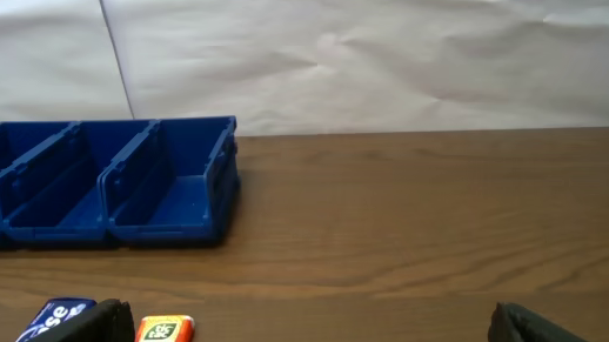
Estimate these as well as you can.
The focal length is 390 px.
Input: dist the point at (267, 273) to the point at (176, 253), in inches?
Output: 4 inches.
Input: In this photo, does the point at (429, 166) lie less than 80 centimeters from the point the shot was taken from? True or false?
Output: True.
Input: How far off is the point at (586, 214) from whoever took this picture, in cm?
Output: 41 centimeters.
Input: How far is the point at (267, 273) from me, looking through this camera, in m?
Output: 0.34 meters.
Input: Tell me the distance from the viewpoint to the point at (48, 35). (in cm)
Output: 57 centimeters.
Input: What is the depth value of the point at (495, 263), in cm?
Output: 35 centimeters.
